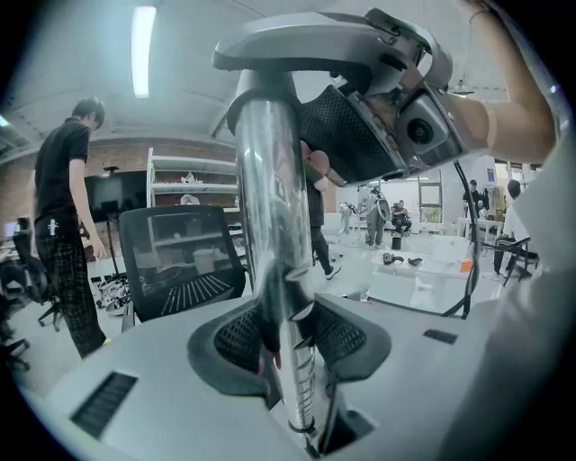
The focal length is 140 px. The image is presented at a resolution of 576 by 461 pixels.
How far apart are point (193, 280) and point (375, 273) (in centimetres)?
156.1

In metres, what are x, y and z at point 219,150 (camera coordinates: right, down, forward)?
(-1.625, -1.884, 2.838)

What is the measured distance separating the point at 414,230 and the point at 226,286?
6802mm

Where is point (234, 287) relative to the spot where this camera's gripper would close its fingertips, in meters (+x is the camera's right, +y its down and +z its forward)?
(-0.276, 0.247, 0.535)

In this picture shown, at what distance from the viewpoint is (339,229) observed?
8.997 feet

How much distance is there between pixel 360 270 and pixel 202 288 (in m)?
2.262

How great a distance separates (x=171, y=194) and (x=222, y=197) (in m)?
1.105

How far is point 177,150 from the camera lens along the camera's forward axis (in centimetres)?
220.4

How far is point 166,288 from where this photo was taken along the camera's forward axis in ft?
1.351

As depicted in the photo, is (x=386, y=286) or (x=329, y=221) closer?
(x=386, y=286)

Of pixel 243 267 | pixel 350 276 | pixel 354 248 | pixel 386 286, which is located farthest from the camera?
pixel 354 248

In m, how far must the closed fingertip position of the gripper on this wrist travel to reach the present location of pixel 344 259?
2.855

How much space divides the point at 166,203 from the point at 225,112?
2065 mm

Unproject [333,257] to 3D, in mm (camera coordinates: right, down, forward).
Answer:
(955, 575, 2699)

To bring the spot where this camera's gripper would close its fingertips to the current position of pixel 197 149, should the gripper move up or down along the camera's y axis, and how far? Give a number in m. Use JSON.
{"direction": "up", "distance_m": 1.847}

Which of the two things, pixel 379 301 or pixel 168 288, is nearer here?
pixel 168 288

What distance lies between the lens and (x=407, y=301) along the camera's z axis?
0.999 m

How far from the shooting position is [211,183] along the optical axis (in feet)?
9.040

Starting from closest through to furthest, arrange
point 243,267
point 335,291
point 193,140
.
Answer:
1. point 243,267
2. point 335,291
3. point 193,140

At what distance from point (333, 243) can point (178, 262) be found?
95.85 inches

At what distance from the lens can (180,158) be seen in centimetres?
177.6

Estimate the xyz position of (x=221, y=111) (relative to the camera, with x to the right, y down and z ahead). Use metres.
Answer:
(-1.201, -2.184, 1.926)

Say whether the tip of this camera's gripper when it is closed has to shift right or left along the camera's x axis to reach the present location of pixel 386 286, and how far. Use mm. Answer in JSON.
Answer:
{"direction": "right", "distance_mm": 1016}

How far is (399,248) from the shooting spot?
280.0 centimetres

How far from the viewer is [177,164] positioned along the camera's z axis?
6.357ft

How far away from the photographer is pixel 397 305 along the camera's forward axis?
106.9 centimetres
